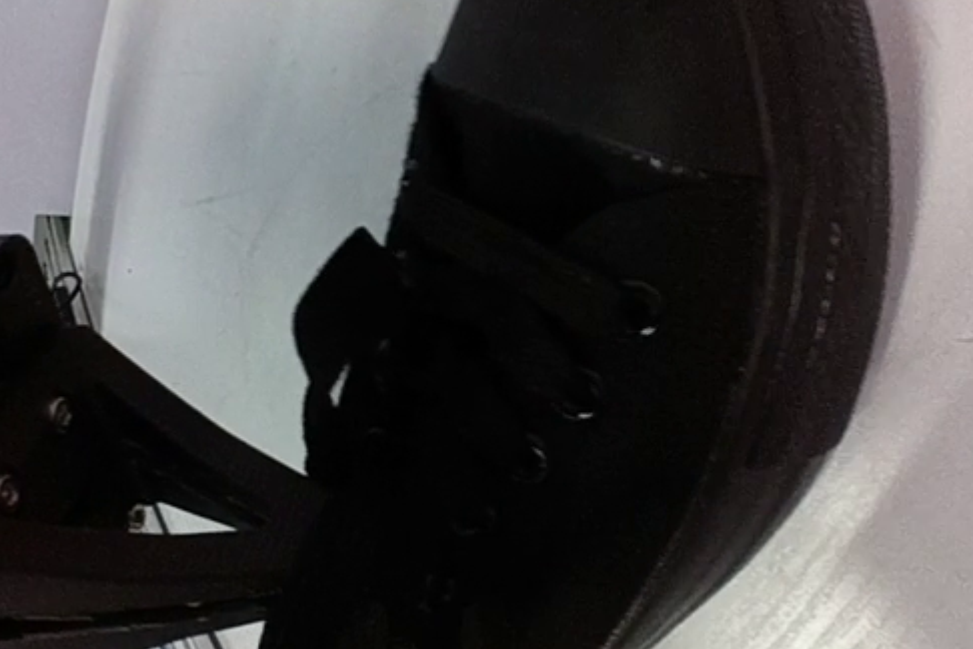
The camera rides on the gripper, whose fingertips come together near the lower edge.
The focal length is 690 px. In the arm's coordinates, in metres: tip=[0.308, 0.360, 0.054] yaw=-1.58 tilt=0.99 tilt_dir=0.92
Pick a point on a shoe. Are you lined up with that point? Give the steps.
Shoe: pixel (587, 373)
Going straight down, the gripper lands at: (532, 586)
Gap right in the picture ≈ 0.014 m
Gap up in the picture ≈ 0.037 m
Picture right, in the arm's axes = (cos(yaw), sin(yaw)) = (cos(-1.58), sin(-1.58)) = (-0.009, -1.000)
Picture up, in the arm's axes = (-sin(yaw), cos(yaw)) = (1.000, -0.009)
Move = gap right × picture right + gap up × picture up = 0.014 × (-0.009, -1.000) + 0.037 × (1.000, -0.009) = (0.037, -0.014) m
Goal = tip + move = (0.308, 0.360) + (0.037, -0.014) = (0.345, 0.346) m
Length of the move = √(0.037² + (-0.014)²) = 0.040 m
Lined up (within 0.02 m)? 0.040 ≥ 0.02, so no
